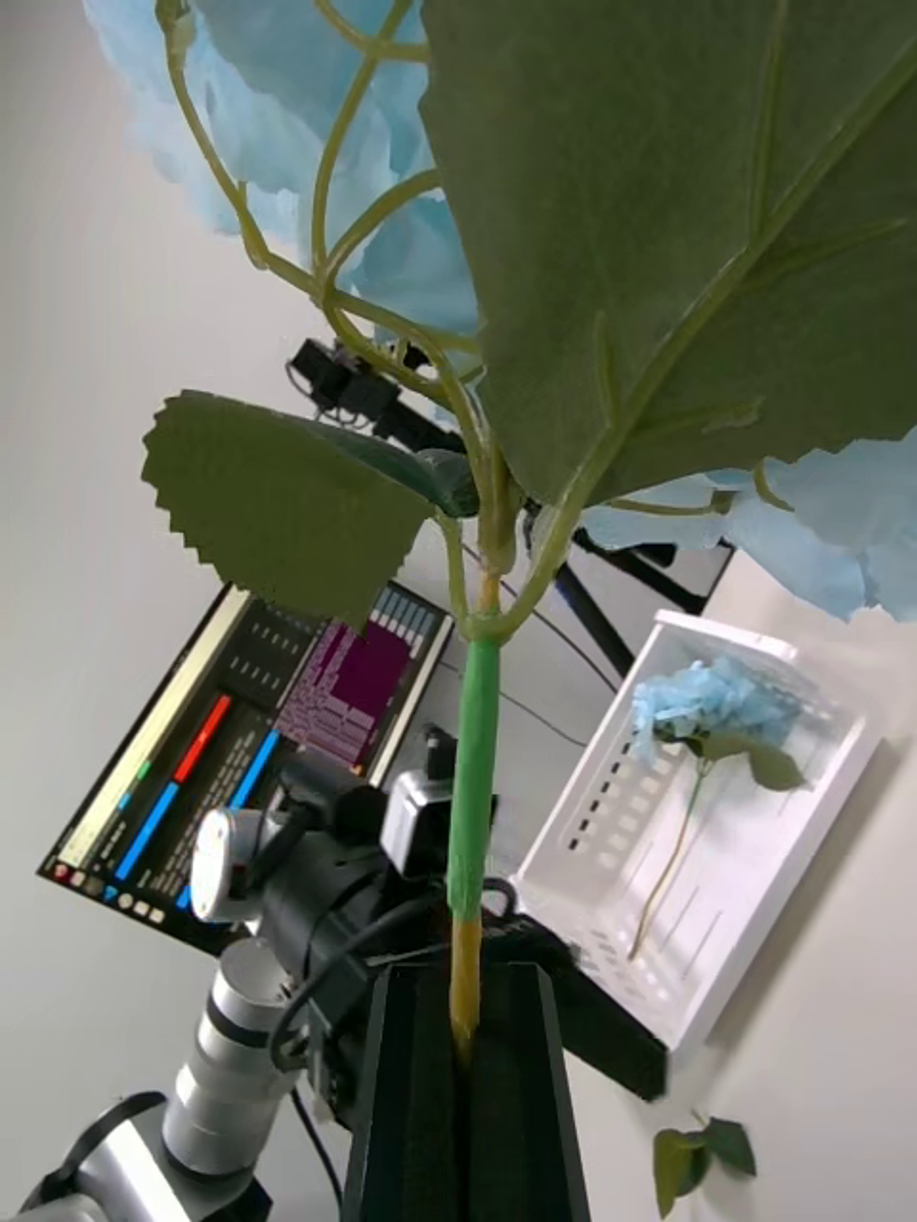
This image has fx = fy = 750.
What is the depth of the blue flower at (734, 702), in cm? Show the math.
True size ≈ 15.5 cm
Opposite edges: (634, 713), (793, 697)
Size in the image = √((793 - 634)² + (713 - 697)²) = 160 px
Depth = focal length × true size / size in the image = 750 × 15.5 / 160 = 72.7 cm
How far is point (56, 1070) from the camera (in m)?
1.97
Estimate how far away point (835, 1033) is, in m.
0.53
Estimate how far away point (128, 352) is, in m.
2.15
